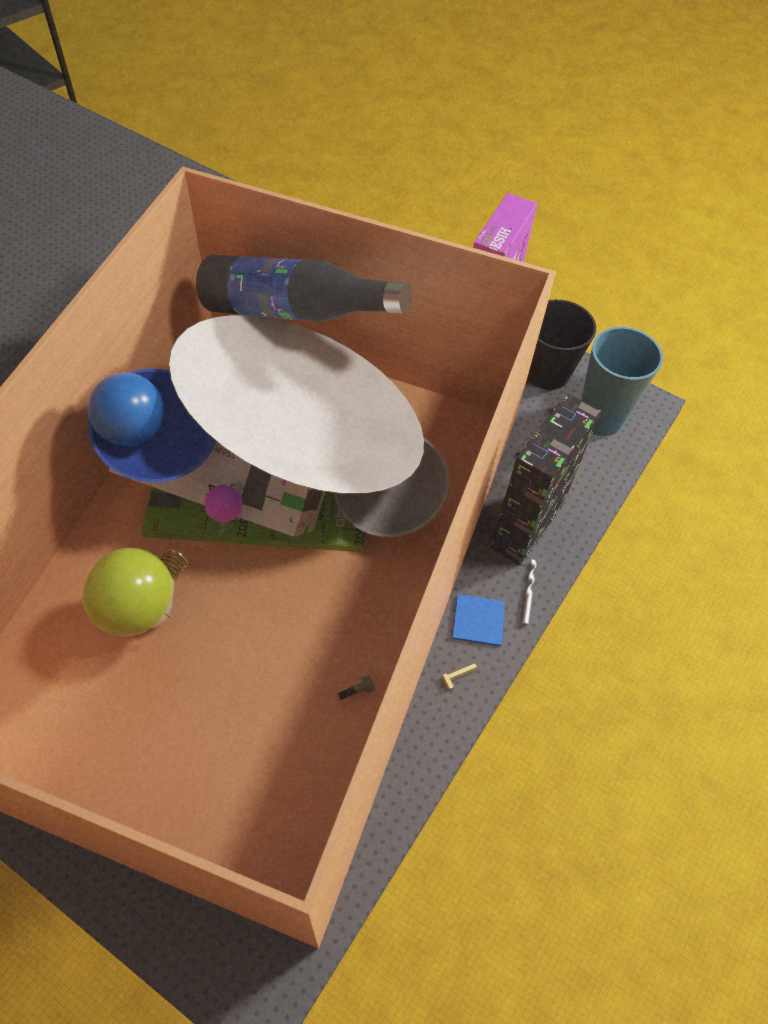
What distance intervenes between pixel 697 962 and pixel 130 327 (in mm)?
1280

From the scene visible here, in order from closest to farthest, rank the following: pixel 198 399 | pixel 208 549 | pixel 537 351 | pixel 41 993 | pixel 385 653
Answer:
1. pixel 198 399
2. pixel 385 653
3. pixel 208 549
4. pixel 537 351
5. pixel 41 993

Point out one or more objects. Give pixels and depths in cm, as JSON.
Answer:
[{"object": "ball", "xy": [223, 503], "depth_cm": 78.2}, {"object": "hex key", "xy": [457, 674], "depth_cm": 80.9}]

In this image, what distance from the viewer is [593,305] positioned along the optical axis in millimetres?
2127

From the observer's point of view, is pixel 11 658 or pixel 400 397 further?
pixel 400 397

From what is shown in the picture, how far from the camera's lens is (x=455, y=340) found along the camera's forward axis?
3.022 ft

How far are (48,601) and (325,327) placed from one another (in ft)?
1.41

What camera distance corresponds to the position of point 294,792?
74.8 centimetres

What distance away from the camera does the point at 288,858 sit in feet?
2.36

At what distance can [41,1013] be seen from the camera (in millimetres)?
1269

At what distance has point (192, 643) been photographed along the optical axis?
2.688 ft

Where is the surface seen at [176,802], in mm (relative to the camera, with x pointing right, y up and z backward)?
(-183, -256, -739)

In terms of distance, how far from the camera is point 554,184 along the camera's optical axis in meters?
2.38

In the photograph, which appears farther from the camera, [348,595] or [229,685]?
[348,595]

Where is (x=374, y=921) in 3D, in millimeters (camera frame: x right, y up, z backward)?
(-15, -661, -1354)

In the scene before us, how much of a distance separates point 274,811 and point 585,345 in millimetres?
592

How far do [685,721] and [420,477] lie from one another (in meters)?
0.94

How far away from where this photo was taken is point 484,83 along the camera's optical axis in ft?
8.65
